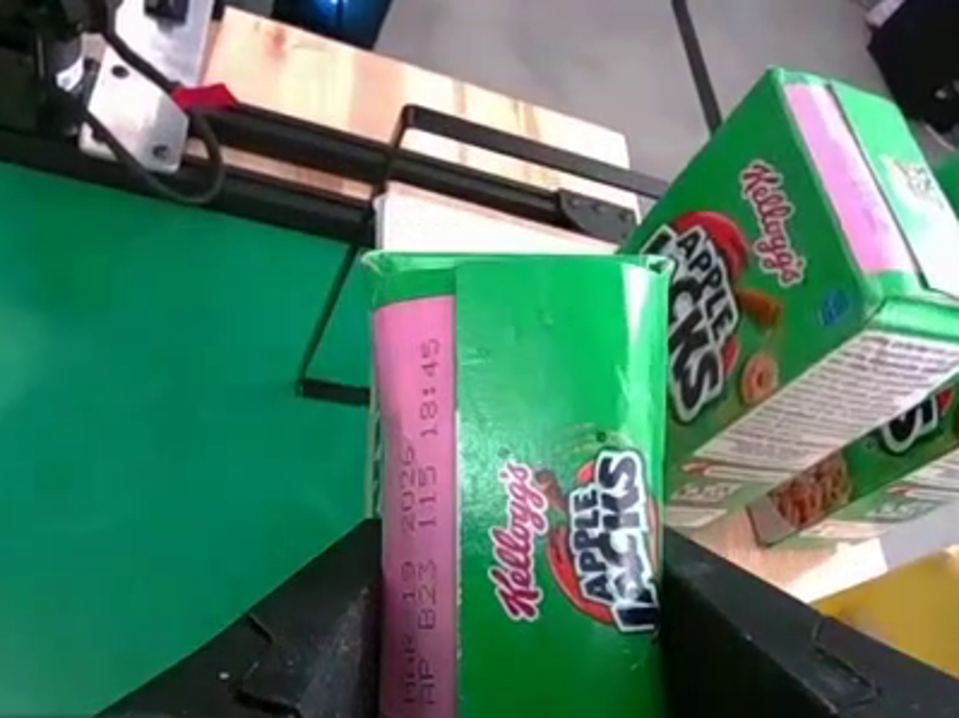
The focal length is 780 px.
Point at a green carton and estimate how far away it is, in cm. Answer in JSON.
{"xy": [837, 310], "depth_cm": 15.7}
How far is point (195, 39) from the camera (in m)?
0.473
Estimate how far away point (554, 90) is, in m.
2.136
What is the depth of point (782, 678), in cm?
6.4
